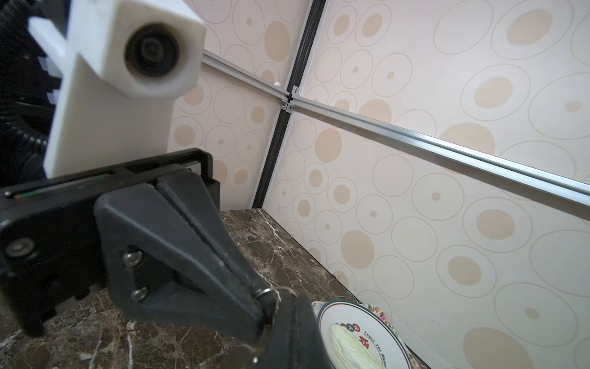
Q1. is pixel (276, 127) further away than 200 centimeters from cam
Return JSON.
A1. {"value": false}

